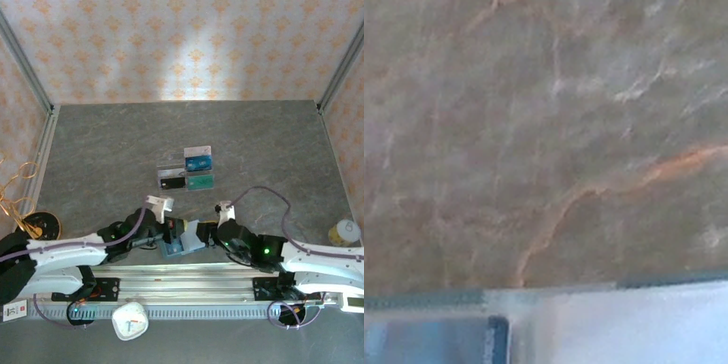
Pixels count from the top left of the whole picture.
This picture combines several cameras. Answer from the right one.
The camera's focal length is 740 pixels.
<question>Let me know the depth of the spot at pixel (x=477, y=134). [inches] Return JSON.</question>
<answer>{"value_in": 10.2}</answer>
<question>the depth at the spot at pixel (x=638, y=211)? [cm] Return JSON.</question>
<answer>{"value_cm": 21.6}</answer>
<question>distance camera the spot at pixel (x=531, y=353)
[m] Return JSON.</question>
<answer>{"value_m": 0.208}</answer>
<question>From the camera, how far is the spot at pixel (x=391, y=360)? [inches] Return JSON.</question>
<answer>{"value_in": 9.3}</answer>
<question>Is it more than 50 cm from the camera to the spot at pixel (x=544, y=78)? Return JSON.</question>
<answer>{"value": false}</answer>
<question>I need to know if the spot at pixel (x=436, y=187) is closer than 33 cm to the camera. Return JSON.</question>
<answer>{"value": true}</answer>
